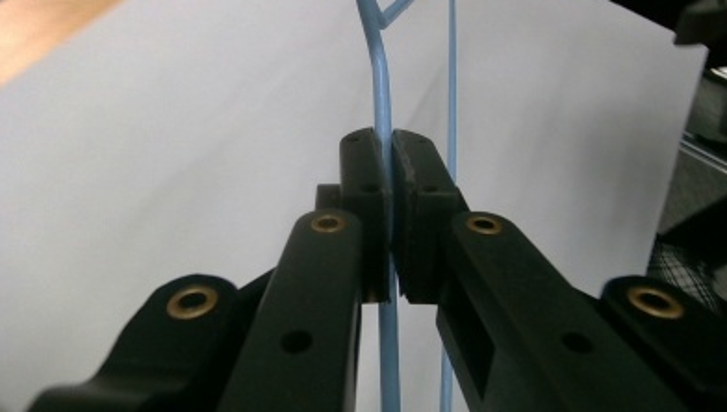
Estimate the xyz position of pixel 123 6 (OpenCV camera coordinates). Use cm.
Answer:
(-21.1, -17.5, 34.8)

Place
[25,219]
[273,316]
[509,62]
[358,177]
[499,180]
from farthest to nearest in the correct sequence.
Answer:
[509,62], [499,180], [25,219], [358,177], [273,316]

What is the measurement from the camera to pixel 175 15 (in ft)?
1.152

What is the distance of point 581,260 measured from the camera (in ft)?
1.031

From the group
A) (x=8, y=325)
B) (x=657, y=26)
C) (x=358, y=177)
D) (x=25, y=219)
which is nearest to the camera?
(x=358, y=177)

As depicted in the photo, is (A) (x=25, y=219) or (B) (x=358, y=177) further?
(A) (x=25, y=219)

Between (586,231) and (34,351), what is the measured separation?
39.1cm

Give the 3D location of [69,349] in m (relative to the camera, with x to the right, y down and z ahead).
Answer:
(-0.175, 0.085, 0.236)

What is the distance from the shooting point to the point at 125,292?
0.835 ft

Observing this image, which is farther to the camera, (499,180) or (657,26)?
(657,26)

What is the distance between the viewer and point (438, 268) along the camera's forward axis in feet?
0.293

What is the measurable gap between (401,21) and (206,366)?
1.297 ft

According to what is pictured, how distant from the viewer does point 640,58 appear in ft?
1.376

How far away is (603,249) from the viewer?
0.321m

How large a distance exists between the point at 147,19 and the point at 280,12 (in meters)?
0.116

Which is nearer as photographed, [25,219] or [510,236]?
[510,236]

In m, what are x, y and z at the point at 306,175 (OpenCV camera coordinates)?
(-0.043, -0.023, 0.308)

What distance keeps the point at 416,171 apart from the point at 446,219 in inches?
0.56

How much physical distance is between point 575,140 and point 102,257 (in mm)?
388

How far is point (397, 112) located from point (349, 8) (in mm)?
126

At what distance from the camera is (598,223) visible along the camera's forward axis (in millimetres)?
331

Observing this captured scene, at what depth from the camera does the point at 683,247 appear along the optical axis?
0.451 meters

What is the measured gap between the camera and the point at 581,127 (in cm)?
37.0
